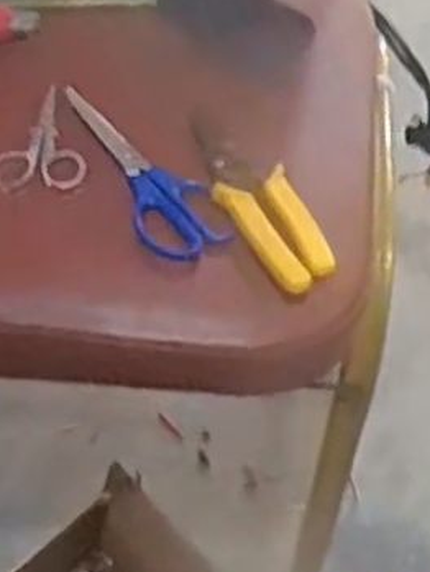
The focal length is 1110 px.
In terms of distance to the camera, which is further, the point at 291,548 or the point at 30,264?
the point at 291,548

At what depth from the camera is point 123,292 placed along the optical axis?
0.681 metres

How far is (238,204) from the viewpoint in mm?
687

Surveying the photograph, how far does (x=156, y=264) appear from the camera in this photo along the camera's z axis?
68.7 cm

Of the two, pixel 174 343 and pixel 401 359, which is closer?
pixel 174 343

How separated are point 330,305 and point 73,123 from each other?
0.215m

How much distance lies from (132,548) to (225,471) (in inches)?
8.97

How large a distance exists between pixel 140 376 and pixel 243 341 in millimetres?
74

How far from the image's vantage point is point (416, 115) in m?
0.994

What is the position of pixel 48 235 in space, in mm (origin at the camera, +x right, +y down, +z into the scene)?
(-105, -32, 706)

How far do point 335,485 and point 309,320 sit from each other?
0.254 m

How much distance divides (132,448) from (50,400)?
0.311ft

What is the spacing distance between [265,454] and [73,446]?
7.58 inches

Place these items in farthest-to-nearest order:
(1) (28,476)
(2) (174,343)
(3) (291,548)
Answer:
(1) (28,476) → (3) (291,548) → (2) (174,343)

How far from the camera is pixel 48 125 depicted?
74.7cm

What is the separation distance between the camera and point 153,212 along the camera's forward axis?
27.64 inches

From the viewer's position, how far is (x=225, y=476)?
3.617ft

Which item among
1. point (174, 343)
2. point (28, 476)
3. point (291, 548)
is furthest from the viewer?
point (28, 476)

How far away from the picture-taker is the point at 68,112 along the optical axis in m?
0.747

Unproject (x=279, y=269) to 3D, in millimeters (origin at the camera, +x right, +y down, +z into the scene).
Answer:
(39, -10, 673)

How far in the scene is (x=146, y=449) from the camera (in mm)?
1112

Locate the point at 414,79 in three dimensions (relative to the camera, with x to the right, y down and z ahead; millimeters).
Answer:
(182, -189, 1003)
